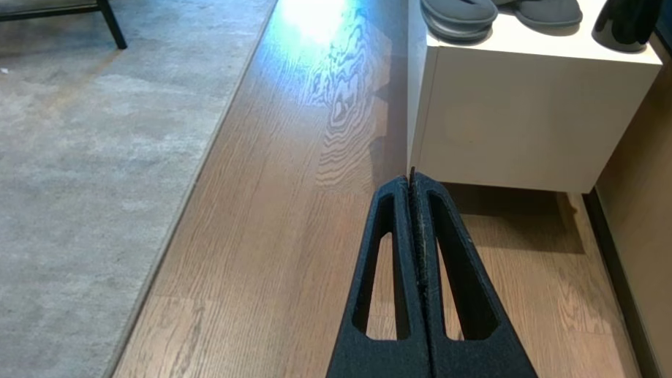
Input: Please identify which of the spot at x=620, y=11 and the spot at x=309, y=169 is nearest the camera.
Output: the spot at x=620, y=11
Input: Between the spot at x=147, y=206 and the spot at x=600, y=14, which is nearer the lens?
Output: the spot at x=600, y=14
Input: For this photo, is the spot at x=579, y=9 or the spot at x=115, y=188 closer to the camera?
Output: the spot at x=579, y=9
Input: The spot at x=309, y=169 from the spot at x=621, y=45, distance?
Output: 26.4 inches
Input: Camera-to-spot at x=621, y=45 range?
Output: 29.3 inches
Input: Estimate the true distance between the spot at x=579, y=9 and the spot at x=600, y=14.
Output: 1.4 inches
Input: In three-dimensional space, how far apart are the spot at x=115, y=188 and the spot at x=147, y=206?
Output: 3.9 inches
